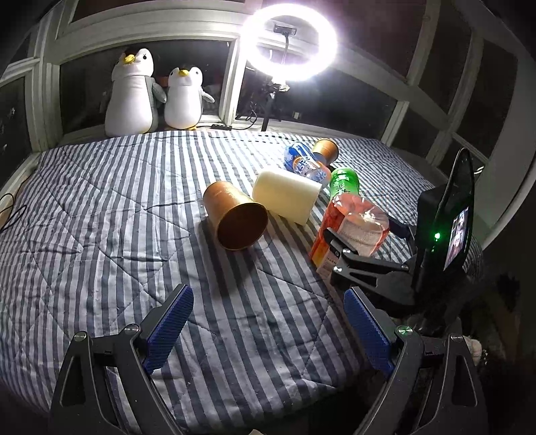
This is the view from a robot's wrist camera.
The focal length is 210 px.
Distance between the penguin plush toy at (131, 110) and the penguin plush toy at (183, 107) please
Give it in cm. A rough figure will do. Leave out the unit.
16
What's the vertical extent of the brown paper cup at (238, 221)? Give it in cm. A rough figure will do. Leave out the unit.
7
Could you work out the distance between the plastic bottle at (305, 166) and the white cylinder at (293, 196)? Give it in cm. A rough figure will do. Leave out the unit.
12
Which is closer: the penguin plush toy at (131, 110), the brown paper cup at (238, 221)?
brown paper cup
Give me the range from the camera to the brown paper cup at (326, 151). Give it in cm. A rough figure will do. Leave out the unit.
48
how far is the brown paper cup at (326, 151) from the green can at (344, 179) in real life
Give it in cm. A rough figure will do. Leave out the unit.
14
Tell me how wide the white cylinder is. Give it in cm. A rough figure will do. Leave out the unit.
10
